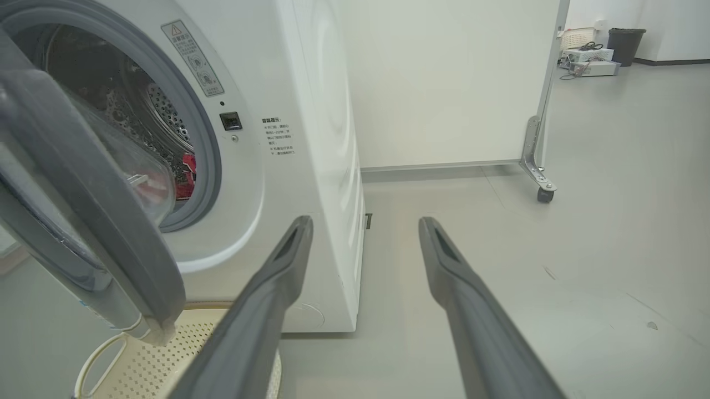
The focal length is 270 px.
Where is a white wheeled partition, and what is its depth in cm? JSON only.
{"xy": [546, 194], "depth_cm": 83.8}
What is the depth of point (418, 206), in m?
0.912
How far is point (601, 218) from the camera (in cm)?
75.7
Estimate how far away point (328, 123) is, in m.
0.417
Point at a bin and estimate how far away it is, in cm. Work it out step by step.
Pixel: (624, 44)
Edge pixels: (607, 44), (637, 48)
Span in the image = sqrt((637 - 607)^2 + (48 - 44)^2) = 30 px
True span ≈ 26.0 cm
Distance from the camera = focal length * true span / span in the image = 270 * 26.0 / 30 = 234.0 cm
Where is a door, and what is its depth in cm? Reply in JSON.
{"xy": [95, 200], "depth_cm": 15.0}
